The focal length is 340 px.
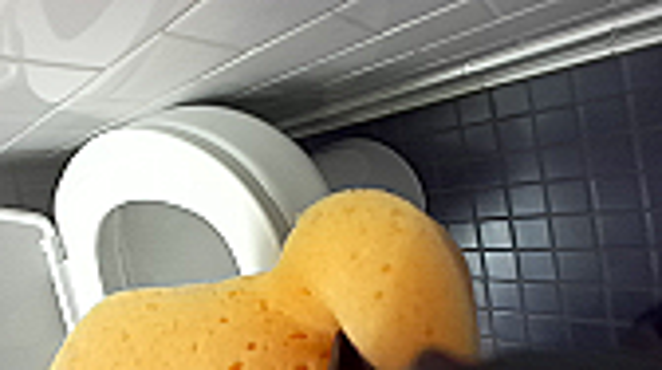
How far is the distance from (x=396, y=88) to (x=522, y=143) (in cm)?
21.1

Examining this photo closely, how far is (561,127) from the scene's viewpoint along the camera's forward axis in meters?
0.495

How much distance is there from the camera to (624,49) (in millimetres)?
434

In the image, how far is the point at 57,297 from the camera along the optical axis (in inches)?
19.39

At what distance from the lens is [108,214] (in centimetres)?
44.5

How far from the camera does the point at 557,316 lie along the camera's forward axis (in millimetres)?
527

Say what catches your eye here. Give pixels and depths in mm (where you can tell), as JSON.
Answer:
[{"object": "toilet", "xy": [88, 198], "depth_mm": 412}, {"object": "sponge", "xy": [325, 289]}]

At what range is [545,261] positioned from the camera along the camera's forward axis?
1.730 feet

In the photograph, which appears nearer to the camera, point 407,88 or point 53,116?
point 53,116

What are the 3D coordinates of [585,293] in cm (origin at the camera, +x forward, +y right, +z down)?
(50.1, 38.7, 15.5)

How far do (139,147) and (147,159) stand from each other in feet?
0.045

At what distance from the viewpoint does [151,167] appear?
30.6cm

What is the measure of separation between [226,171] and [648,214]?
21.19 inches

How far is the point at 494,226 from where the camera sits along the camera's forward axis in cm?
56.4

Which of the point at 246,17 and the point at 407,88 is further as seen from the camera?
the point at 407,88

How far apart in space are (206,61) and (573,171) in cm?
50.9

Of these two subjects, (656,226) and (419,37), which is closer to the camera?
(419,37)

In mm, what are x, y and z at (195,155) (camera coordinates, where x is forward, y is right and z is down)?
(270, -99, -26)
